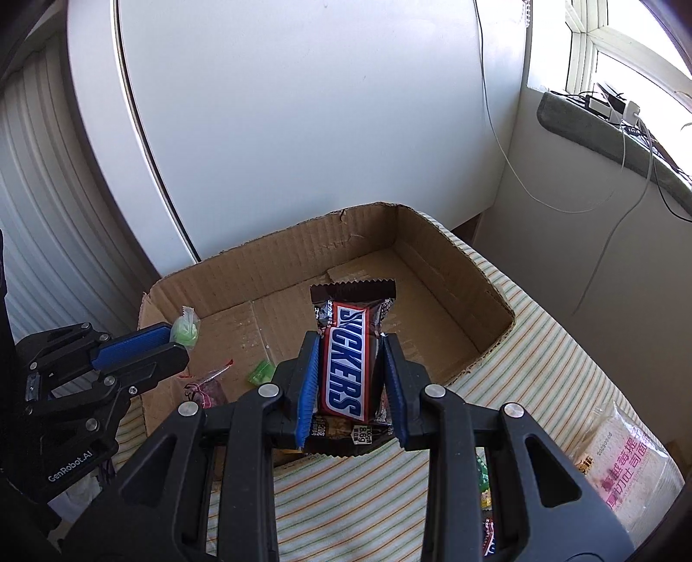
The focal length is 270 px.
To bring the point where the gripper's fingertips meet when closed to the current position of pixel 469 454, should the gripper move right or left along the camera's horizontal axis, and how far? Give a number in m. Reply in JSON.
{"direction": "right", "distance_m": 0.029}

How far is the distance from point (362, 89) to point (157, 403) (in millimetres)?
323

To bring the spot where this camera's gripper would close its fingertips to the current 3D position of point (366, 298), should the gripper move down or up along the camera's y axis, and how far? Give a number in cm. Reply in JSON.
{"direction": "up", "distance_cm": 2.5}

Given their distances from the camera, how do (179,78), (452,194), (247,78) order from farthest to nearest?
1. (452,194)
2. (247,78)
3. (179,78)

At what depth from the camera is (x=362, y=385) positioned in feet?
0.328

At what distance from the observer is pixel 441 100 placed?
28.2cm

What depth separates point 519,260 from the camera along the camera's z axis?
55.9 cm

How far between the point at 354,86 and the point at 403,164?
0.135 metres

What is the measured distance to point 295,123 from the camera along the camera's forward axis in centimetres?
21.0

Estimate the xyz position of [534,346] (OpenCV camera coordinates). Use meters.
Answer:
(0.176, 0.069, 0.199)

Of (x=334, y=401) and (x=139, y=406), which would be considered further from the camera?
(x=139, y=406)

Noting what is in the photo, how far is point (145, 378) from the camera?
95 millimetres

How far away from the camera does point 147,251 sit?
18.5 centimetres

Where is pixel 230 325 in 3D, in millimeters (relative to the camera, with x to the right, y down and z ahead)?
(-107, 47, 225)

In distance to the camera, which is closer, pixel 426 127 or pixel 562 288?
pixel 426 127

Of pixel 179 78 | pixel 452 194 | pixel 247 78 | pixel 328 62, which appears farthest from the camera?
pixel 452 194

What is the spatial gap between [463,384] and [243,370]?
0.587ft

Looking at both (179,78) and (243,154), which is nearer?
(179,78)

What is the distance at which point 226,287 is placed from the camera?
225mm

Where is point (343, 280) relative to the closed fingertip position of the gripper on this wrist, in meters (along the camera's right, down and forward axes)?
(-0.005, -0.030, 0.127)

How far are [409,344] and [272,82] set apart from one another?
0.811 ft

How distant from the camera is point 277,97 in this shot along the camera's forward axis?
0.183 metres

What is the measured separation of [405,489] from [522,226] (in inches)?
23.23

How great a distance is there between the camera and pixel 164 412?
0.134m

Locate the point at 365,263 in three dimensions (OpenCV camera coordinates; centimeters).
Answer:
(1.8, -1.1, 27.2)

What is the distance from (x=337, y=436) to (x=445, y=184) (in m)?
0.413

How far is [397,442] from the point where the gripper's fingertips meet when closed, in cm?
9.7
